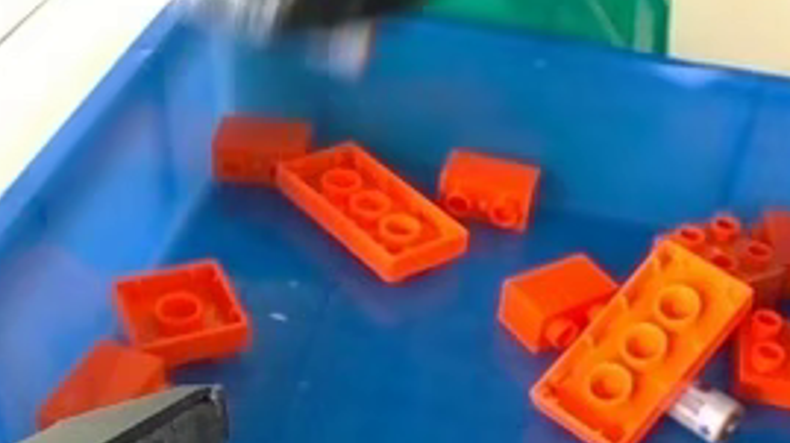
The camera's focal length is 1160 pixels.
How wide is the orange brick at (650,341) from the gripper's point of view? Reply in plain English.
The width of the orange brick at (650,341) is 0.03 m.
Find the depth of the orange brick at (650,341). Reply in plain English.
The distance between the lens and the orange brick at (650,341) is 0.31 m.
